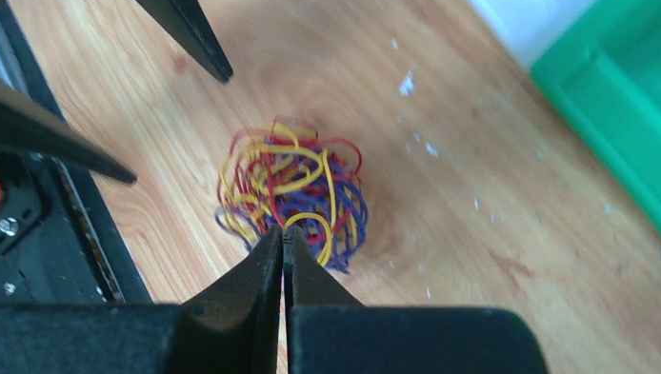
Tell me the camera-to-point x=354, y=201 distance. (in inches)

About 9.2 inches

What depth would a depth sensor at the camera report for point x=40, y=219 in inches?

About 12.7 inches

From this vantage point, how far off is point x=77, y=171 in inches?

About 13.3 inches

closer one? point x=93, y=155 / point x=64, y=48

Point x=93, y=155

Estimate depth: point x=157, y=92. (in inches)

About 12.1 inches

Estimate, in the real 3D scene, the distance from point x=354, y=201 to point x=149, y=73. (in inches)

About 7.9 inches

